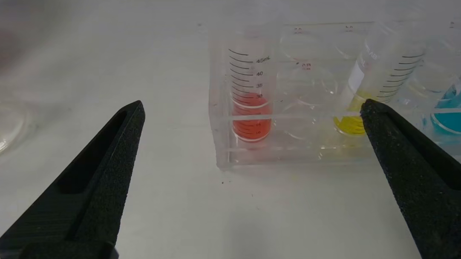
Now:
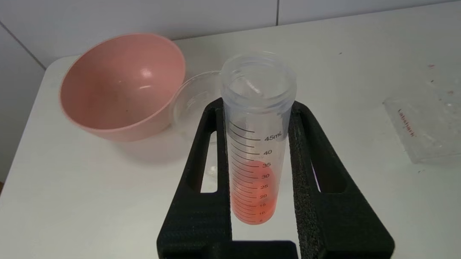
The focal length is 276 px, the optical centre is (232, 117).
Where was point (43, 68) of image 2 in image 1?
out of view
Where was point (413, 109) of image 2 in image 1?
hidden
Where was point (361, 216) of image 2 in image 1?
on the gripper
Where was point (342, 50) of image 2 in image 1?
[204, 23]
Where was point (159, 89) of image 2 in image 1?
out of view
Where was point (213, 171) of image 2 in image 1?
out of view
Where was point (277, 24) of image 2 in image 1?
out of view
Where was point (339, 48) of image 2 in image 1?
[202, 19]
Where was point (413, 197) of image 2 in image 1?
[200, 219]
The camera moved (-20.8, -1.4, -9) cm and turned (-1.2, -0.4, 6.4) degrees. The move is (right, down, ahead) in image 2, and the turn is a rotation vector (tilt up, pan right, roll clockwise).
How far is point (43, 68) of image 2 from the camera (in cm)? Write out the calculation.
In image 1: out of view, so can't triangulate
Depth by eye ≈ 47.5 cm
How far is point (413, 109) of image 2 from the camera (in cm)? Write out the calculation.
In image 1: hidden, so can't triangulate
Depth by eye ≈ 34.3 cm
